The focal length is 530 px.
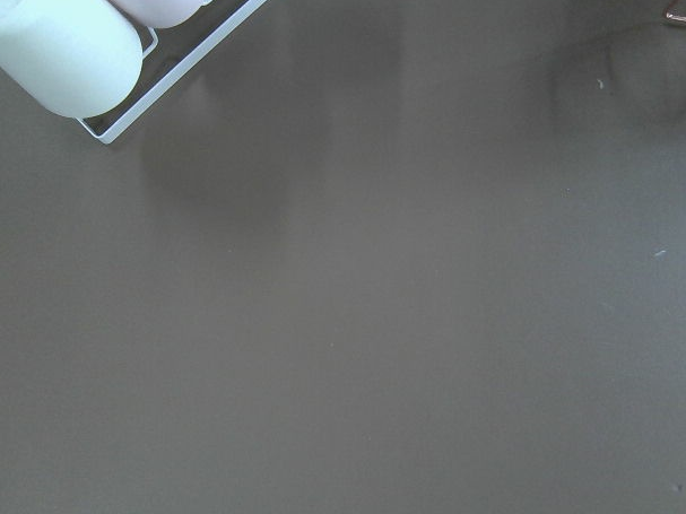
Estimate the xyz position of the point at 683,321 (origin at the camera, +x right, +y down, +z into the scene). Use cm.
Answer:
(24.9, 4.7, 38.3)

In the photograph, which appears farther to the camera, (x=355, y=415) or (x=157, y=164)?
(x=157, y=164)

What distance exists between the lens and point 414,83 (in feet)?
1.34

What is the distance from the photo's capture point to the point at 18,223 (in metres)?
0.40

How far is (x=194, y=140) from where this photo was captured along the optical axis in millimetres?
408

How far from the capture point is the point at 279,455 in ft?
1.24

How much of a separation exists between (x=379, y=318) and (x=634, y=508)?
0.23 meters

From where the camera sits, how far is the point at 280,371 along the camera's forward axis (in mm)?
385

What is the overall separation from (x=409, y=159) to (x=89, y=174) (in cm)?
24.6

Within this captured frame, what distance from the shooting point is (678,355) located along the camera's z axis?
14.98 inches

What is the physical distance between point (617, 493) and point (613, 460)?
0.02m

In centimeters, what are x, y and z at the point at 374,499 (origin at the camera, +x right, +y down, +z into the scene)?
(2.3, 17.4, 37.3)

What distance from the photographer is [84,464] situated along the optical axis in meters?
0.38

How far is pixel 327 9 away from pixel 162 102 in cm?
14.9

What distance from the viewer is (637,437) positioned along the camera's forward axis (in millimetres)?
374

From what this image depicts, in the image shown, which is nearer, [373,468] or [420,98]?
[373,468]

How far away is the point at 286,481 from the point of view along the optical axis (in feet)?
1.23

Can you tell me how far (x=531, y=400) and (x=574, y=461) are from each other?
0.05 m

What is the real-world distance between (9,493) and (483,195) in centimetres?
41.2

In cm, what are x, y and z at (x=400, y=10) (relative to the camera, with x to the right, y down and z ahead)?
(4.5, -19.4, 41.7)

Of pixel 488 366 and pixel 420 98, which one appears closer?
pixel 488 366
